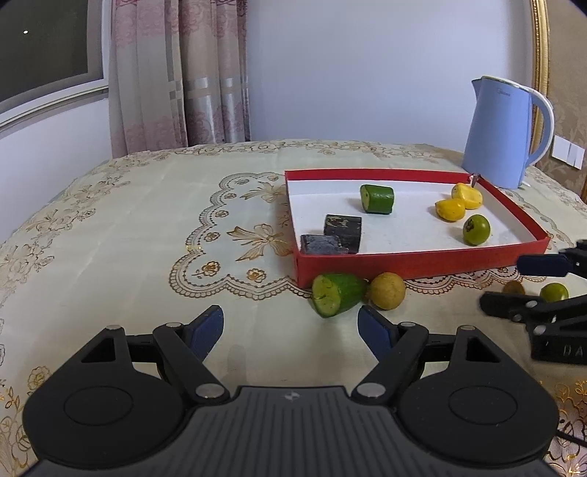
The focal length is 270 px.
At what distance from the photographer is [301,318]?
198 millimetres

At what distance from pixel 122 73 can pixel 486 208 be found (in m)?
1.009

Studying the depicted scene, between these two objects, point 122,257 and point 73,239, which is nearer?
point 122,257

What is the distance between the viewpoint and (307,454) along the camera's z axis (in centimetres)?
4.1

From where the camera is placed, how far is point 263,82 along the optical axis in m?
1.163

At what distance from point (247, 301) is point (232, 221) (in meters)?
0.131

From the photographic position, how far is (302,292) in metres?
0.220

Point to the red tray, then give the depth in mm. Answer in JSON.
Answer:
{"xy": [415, 259], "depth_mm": 210}

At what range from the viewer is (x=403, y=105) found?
1.071m

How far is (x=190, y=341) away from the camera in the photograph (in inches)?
3.83

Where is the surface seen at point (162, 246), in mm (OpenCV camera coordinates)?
(-140, 3, 275)

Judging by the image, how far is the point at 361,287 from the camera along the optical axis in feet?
0.653

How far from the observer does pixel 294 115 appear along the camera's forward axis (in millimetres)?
1221

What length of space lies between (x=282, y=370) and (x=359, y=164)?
16.48 inches

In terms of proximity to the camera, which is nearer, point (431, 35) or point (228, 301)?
point (228, 301)

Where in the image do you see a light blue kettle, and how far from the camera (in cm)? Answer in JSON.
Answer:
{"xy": [503, 136], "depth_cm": 40.2}

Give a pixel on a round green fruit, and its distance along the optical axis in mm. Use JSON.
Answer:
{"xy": [476, 229], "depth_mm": 255}

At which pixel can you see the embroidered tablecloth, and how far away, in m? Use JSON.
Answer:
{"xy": [147, 220], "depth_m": 0.323}

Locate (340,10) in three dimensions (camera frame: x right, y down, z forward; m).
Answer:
(0.218, -1.050, 0.886)

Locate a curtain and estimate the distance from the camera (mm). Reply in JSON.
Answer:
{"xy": [183, 73], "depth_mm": 750}

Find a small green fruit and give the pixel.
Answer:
(554, 292)

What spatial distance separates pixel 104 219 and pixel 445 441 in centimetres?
42.5

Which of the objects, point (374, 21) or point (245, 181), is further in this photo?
point (374, 21)
